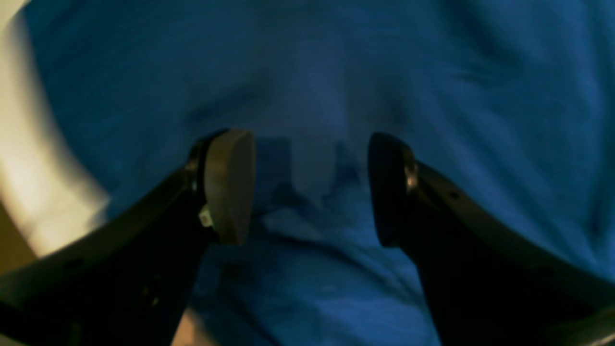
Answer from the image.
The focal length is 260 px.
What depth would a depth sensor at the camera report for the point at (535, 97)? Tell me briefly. Close to 15cm.
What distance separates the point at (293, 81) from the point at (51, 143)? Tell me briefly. roughly 19cm
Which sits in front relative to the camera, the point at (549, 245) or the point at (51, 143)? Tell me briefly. Going with the point at (549, 245).
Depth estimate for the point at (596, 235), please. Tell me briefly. About 15cm from the camera.
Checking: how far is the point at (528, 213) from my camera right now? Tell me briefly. Roughly 15cm from the viewpoint.
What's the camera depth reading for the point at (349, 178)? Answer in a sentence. I'd say 17cm.
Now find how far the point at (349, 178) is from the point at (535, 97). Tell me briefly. About 12cm.
